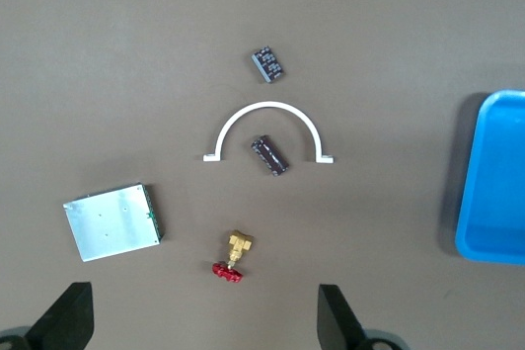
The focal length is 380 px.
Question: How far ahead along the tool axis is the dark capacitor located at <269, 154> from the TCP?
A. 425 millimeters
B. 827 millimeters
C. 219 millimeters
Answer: A

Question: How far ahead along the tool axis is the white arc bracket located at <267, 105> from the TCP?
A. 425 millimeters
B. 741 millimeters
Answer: A

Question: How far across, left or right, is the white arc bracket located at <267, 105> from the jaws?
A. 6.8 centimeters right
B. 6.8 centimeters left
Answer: A

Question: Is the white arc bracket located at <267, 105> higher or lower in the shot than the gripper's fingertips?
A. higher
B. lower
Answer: A

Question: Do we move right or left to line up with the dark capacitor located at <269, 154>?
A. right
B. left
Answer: A

